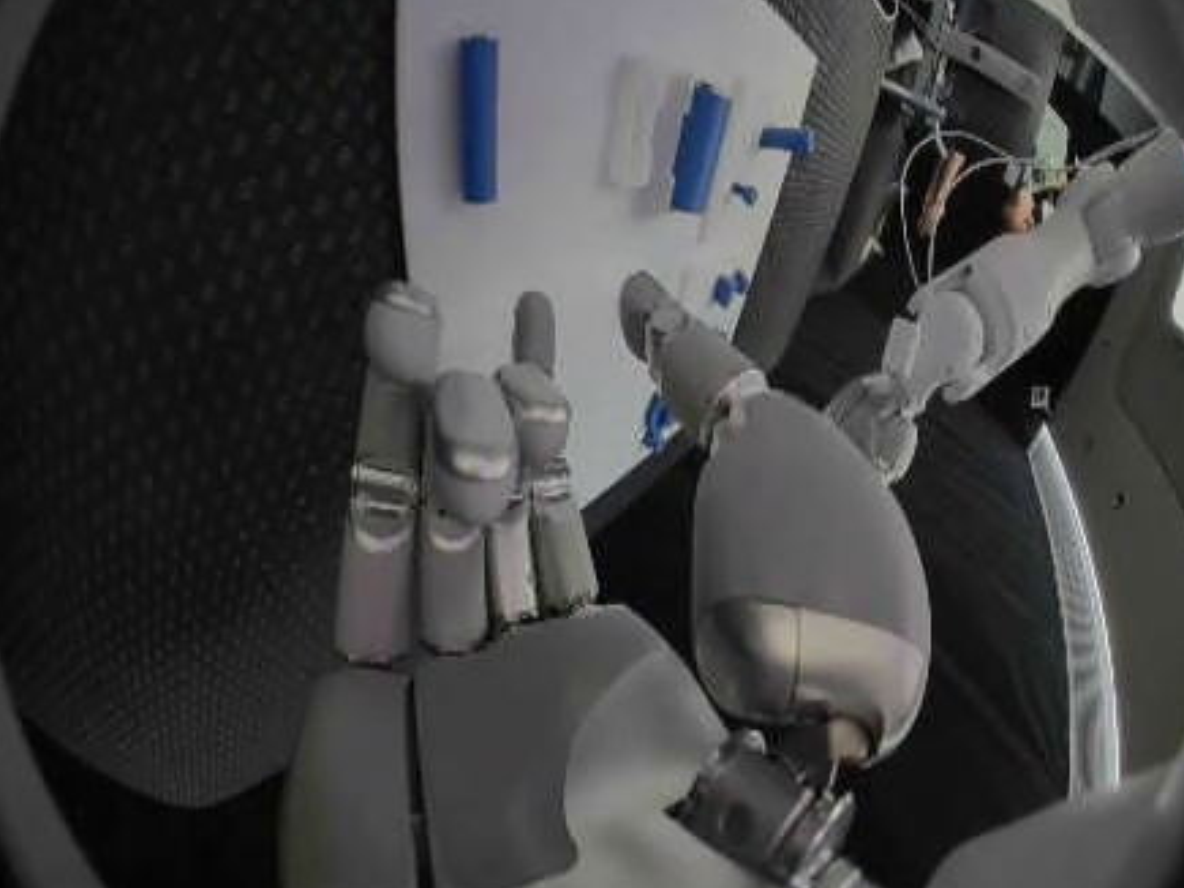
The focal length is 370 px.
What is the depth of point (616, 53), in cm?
15.1
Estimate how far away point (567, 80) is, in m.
0.14
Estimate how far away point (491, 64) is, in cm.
10.4
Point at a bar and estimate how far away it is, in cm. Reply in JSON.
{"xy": [477, 121], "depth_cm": 11.2}
